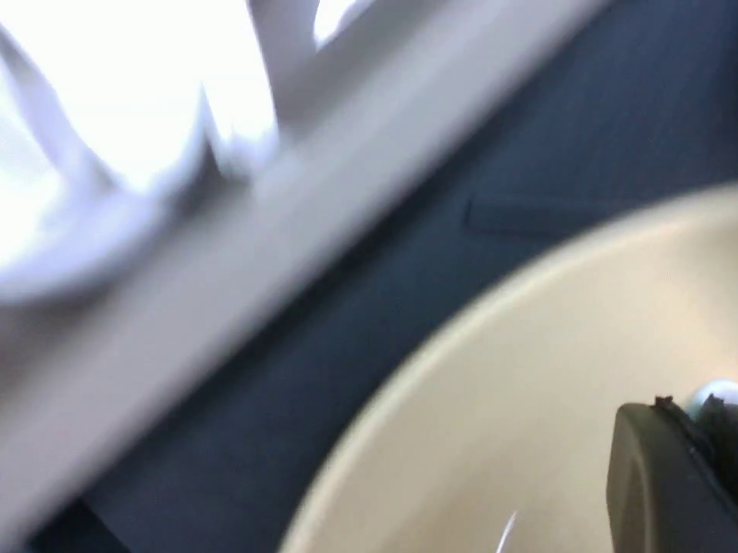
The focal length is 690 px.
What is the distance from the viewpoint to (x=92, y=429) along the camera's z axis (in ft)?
0.726

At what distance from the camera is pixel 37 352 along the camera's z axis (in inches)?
8.54

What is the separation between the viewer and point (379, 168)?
0.707 ft

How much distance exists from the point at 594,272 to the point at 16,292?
0.176 m

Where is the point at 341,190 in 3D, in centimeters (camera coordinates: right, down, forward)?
(-0.8, -2.7, 21.6)

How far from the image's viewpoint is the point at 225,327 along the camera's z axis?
220 millimetres

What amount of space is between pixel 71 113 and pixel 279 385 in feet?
0.320

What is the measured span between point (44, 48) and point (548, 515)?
203 millimetres

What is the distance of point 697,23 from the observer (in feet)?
0.701

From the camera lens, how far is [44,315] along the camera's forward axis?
0.707ft

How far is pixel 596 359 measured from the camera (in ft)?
0.730

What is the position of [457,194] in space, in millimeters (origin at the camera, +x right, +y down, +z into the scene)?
(28, -26, 218)

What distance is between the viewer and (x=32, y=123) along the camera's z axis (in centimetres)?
19.2

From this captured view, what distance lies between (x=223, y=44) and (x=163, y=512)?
14.3cm

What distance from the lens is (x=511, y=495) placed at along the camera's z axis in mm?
225

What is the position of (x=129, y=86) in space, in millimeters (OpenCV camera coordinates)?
(-65, -52, 195)

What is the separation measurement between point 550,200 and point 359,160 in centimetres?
6.2

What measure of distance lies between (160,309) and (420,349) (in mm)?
81
